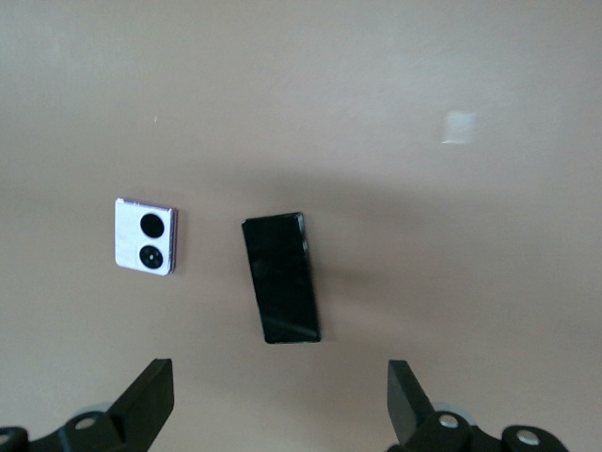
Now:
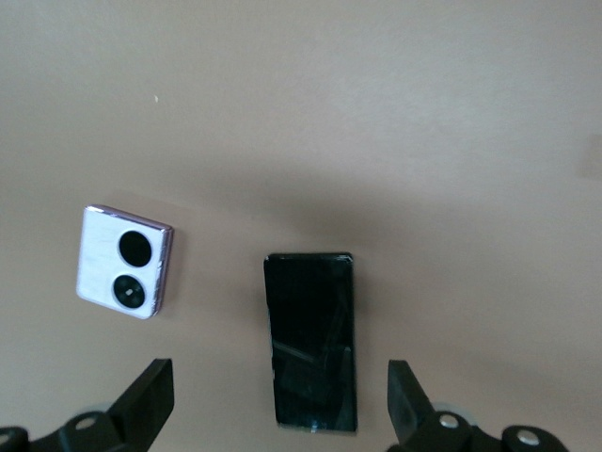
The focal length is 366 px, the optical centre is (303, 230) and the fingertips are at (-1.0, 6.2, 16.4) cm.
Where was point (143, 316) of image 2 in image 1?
[163, 274]
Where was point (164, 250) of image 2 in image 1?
[172, 225]
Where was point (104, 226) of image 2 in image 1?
[129, 212]
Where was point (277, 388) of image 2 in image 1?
[262, 316]
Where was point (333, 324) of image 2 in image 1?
[294, 263]
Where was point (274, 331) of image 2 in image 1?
[253, 272]
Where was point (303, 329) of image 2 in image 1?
[273, 268]
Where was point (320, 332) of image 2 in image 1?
[286, 270]
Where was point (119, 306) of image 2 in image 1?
[146, 268]
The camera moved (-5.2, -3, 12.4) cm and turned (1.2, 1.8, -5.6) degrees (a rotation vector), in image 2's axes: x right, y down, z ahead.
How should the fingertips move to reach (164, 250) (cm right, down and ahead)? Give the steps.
Same point in image 1: (172, 225)
Lens distortion: small
Corrected for the turn = (172, 225) rotated by (-1.2, -1.8, 5.6) degrees = (160, 219)
Shift in y = 219 − 250 = -31 px
Pixels from centre = 219 − 230 = -11 px
Depth = (focal length × move down − pixels from centre × move ahead) ÷ shift = (366 × (-3) − (-11) × 12.4) ÷ (-31) = (-1098 − (-136.4)) ÷ (-31) = -961.6 ÷ (-31) = 31.0 cm
Right of the camera ≈ -12.0 cm
Down from the camera ≈ 1.8 cm
Offset = (right, down, depth) − fingertips = (-12.0, 1.8, 31.0) − (-1.0, 6.2, 16.4) = (-11.0, -4.4, 14.6) cm
Between the fingers? no
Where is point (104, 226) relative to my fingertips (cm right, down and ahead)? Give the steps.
Same point in image 1: (129, 212)
Lens distortion: small
Corrected for the turn = (129, 212) rotated by (-1.2, -1.8, 5.6) degrees = (117, 202)
Shift in y = 202 − 226 = -24 px
Pixels from centre = 202 − 230 = -28 px
Depth = (focal length × move down − pixels from centre × move ahead) ÷ shift = (366 × (-3) − (-28) × 12.4) ÷ (-24) = (-1098 − (-347.2)) ÷ (-24) = -750.8 ÷ (-24) = 31.3 cm
Right of the camera ≈ -17.2 cm
Down from the camera ≈ -0.3 cm
Offset = (right, down, depth) − fingertips = (-17.2, -0.3, 31.3) − (-1.0, 6.2, 16.4) = (-16.2, -6.5, 14.9) cm
Between the fingers? no
